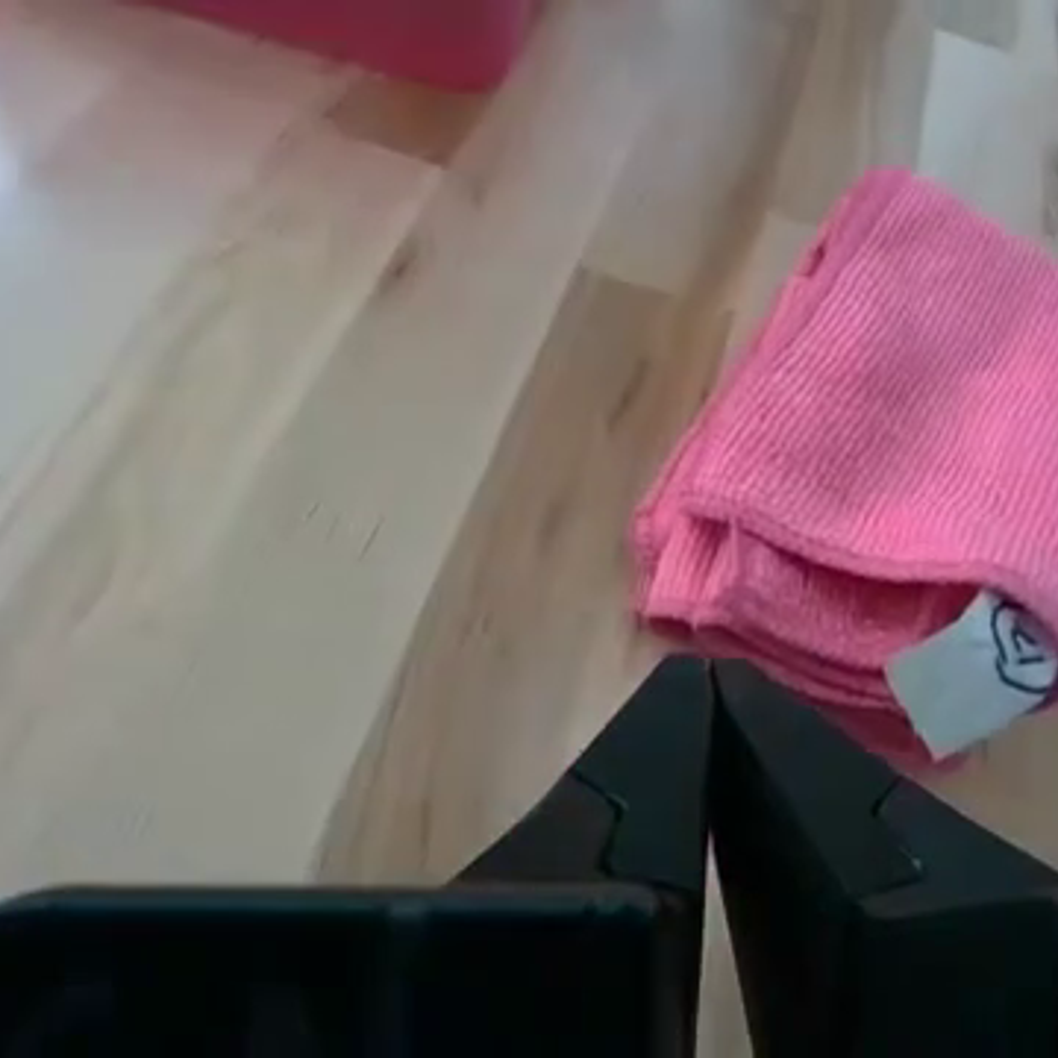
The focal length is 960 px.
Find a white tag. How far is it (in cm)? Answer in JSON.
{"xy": [977, 674], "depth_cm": 17.7}
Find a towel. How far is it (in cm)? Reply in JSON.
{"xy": [909, 442], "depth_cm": 19.7}
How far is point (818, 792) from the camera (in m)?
0.071
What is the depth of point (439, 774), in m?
0.175
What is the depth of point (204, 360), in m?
0.213
